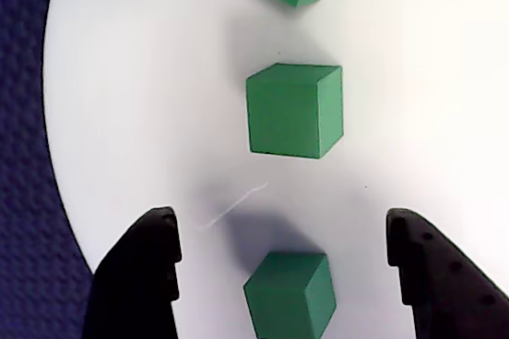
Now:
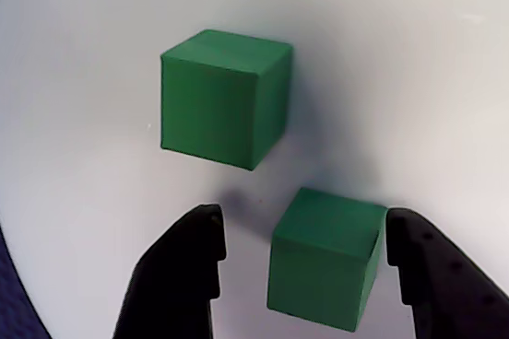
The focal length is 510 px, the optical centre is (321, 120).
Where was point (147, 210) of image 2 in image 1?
[188, 50]
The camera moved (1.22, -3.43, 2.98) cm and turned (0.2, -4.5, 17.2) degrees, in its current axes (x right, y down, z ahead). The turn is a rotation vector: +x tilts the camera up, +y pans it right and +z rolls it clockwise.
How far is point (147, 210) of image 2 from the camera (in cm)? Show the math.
Match in image 1: (188, 50)
Lens distortion: too large to triangulate
Depth ~ 12.8 cm
